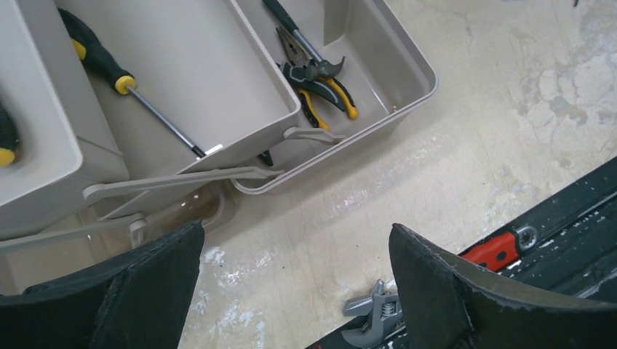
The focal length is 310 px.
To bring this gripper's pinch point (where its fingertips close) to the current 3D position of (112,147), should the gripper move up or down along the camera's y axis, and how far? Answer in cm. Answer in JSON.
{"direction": "up", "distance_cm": 4.3}

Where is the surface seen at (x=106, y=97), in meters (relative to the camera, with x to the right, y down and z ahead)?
(-0.186, -0.071, 0.278)

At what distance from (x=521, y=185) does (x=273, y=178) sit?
0.298 m

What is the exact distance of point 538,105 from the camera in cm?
39.2

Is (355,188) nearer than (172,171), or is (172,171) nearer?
(172,171)

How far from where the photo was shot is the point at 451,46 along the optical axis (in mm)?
416

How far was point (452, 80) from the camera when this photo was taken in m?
0.405

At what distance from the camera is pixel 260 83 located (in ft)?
0.904

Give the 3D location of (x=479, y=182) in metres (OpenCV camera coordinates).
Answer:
(0.202, 0.006, 0.376)

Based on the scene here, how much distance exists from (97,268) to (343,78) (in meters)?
0.369

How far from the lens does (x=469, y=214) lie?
369 millimetres

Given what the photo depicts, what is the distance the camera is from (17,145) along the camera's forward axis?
0.204 metres

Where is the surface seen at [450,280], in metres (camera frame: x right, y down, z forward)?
(0.037, 0.028, 0.084)

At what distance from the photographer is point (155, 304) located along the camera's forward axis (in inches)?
3.91

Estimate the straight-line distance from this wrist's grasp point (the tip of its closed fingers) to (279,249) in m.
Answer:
0.234

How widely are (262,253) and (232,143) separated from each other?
0.185 meters

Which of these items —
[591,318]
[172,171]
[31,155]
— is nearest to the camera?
[591,318]

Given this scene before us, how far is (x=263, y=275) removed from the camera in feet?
1.202

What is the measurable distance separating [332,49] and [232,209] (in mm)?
248

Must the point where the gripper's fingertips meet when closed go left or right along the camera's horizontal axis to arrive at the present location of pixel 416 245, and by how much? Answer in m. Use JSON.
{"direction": "right", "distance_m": 0.045}

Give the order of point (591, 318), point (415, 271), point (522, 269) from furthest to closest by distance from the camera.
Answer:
1. point (522, 269)
2. point (415, 271)
3. point (591, 318)

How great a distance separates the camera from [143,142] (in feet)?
0.886

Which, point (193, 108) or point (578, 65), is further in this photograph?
point (578, 65)

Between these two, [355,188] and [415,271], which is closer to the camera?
[415,271]

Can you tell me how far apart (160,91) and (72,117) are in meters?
0.120

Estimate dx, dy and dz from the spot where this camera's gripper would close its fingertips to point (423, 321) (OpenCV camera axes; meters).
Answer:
(0.044, 0.023, -0.046)

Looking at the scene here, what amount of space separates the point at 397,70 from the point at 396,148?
0.318 feet
